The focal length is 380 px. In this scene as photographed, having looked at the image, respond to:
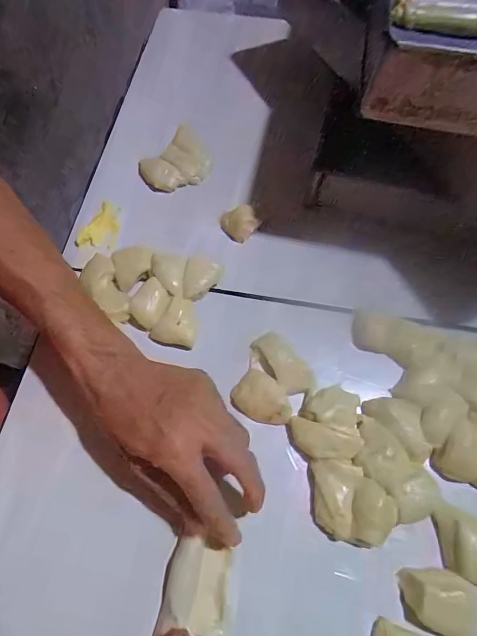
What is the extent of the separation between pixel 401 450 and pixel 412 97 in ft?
0.877

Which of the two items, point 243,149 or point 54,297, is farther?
point 243,149

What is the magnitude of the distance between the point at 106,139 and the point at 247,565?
1.787ft

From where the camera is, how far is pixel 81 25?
14.91 inches

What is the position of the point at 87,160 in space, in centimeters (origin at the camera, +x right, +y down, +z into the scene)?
(-23.5, -24.4, 56.4)

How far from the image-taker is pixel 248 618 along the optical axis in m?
0.347

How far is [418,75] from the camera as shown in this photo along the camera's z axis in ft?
0.926

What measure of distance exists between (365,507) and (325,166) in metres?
0.309

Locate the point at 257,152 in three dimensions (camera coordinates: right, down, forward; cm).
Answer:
(2.0, -20.0, 46.3)

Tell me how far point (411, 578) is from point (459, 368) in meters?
0.162

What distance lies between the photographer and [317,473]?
1.014 ft

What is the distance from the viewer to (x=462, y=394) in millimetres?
338

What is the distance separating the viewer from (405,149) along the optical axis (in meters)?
0.343

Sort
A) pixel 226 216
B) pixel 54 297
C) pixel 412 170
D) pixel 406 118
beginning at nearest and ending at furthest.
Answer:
pixel 54 297 → pixel 406 118 → pixel 412 170 → pixel 226 216

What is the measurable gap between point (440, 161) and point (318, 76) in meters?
0.128

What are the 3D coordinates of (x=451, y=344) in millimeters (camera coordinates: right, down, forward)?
(177, 21, 347)

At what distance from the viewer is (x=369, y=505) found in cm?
29.2

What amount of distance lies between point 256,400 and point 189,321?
3.70 inches

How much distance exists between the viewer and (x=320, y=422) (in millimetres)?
319

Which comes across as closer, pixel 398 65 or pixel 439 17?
pixel 398 65

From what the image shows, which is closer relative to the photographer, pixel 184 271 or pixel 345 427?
pixel 345 427

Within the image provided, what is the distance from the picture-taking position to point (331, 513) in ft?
0.962

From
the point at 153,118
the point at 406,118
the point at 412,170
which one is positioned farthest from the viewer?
the point at 153,118
